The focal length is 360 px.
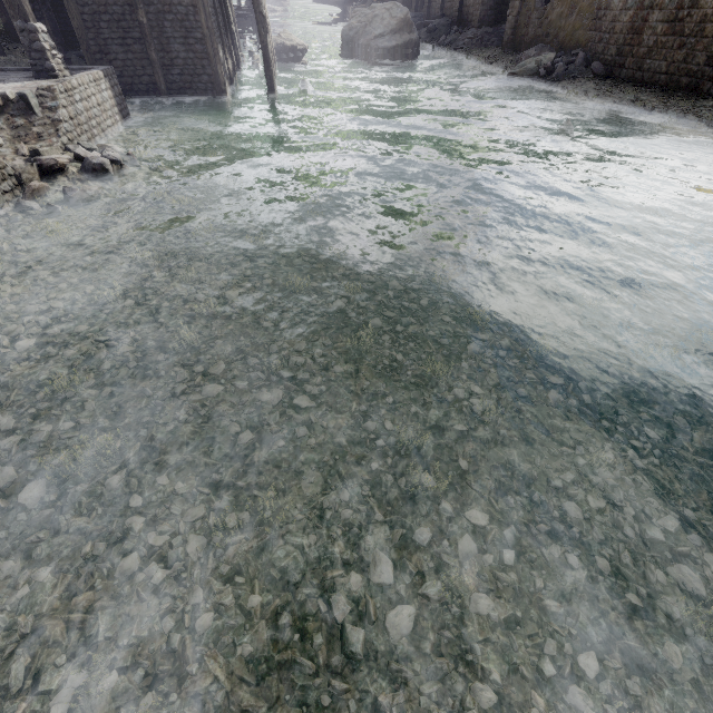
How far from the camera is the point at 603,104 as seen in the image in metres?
16.2

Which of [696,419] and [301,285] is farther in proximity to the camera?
[301,285]

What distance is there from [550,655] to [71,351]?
639cm

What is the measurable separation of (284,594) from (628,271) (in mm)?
8356

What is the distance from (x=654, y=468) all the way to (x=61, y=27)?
31.4 metres

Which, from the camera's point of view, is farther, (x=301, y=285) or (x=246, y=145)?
(x=246, y=145)

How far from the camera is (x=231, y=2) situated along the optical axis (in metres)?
24.5

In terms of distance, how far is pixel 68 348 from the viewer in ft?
16.3

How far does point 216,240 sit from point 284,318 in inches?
122

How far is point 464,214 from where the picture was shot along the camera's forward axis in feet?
30.1

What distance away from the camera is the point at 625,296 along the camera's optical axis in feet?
21.6

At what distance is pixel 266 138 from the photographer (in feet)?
43.9

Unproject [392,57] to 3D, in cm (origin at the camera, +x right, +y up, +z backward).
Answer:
(293, 2418, -2881)

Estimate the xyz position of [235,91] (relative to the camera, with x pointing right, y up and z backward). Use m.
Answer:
(-6.34, 13.88, -18.70)

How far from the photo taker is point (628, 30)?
17250 mm

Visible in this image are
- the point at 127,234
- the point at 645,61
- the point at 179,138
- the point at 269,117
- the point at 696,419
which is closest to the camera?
the point at 696,419

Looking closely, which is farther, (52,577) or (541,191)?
(541,191)

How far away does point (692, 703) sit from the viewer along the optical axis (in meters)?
2.70

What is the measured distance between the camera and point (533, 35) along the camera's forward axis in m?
23.4

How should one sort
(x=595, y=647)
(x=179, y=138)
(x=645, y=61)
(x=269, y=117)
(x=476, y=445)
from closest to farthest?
(x=595, y=647), (x=476, y=445), (x=179, y=138), (x=269, y=117), (x=645, y=61)

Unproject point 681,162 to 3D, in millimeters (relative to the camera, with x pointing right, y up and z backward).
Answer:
(10383, 6216, -11398)

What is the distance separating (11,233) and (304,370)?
693cm

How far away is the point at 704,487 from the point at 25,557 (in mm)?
6856
